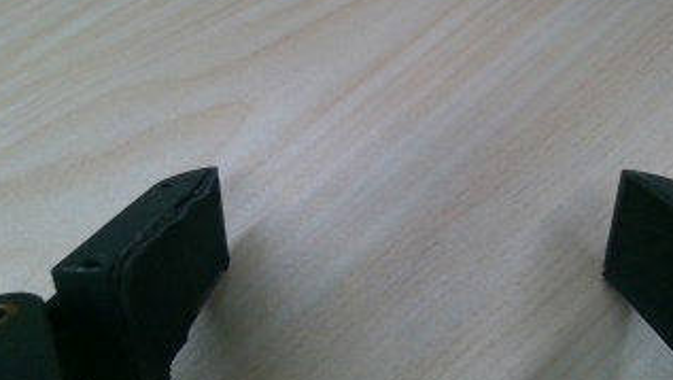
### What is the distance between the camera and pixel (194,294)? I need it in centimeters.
It's roughly 7.8cm from the lens.

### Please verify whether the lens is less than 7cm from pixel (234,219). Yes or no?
no

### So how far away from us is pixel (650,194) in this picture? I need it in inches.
Around 2.8in.

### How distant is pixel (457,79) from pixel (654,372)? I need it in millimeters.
~81mm

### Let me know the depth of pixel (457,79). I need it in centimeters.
The depth is 12.2cm.

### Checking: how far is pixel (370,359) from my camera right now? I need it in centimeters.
Somewhere near 9.5cm.

